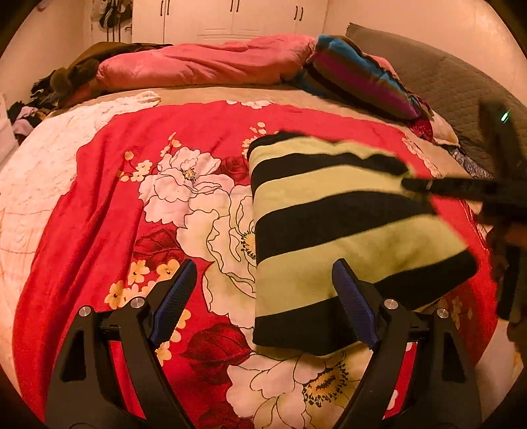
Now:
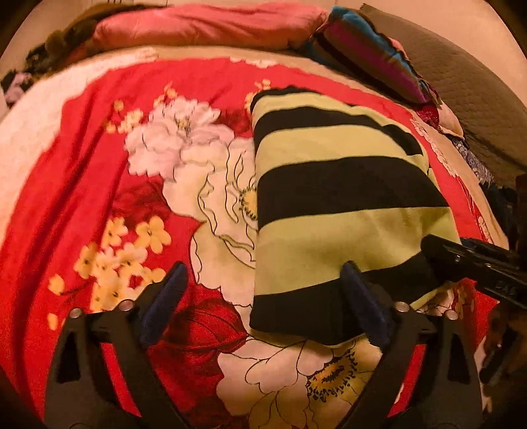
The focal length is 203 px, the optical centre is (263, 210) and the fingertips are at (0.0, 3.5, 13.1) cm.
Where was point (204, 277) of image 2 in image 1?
[214, 306]
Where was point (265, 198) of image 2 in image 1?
[261, 237]
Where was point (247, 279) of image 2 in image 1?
[249, 307]
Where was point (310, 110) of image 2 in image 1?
[297, 156]
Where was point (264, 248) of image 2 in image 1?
[262, 278]
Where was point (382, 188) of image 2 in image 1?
[362, 217]
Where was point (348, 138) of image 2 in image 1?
[330, 178]
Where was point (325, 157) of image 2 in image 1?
[311, 199]
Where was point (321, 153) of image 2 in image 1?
[307, 195]
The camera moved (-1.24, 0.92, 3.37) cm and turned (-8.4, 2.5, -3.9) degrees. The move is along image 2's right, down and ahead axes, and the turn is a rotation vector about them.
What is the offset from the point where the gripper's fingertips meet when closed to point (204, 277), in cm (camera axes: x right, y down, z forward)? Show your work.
Same point in image 1: (214, 306)
Lens distortion: too large to triangulate
Estimated depth: about 12.9 cm
Right of the camera: about -4.0 cm
Down from the camera: about 4.6 cm
From the fingertips = (right, down, depth) - fingertips = (-4.0, 4.6, 12.9) - (0.0, 3.5, 13.1) = (-4.0, 1.1, -0.2) cm
Between the fingers? maybe
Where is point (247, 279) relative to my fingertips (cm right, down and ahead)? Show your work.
Same point in image 1: (249, 307)
Lens distortion: too large to triangulate
Estimated depth: about 13.4 cm
Right of the camera: about -1.1 cm
Down from the camera: about 4.8 cm
From the fingertips = (right, down, depth) - fingertips = (-1.1, 4.8, 13.4) - (0.0, 3.5, 13.1) = (-1.1, 1.3, 0.3) cm
Between the fingers? maybe
